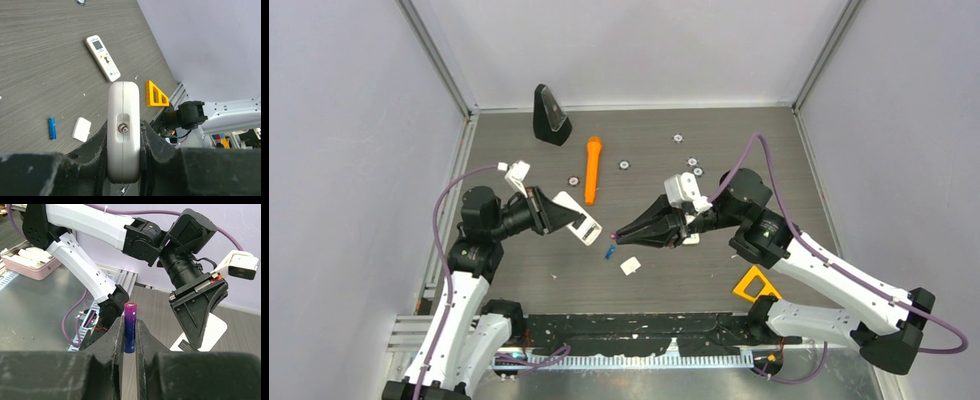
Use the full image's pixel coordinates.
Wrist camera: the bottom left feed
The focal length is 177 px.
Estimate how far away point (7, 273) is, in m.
0.711
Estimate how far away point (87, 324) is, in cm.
59.5
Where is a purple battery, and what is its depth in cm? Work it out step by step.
Location: (130, 327)
Opposite edges: (128, 353), (130, 302)
Span in the image = √((130 - 128)² + (353 - 302)²) = 51 px
True span ≈ 4.4 cm
Distance from the camera = focal length · true span / span in the image = 177 · 4.4 / 51 = 15.3 cm
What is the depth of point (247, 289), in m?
0.760
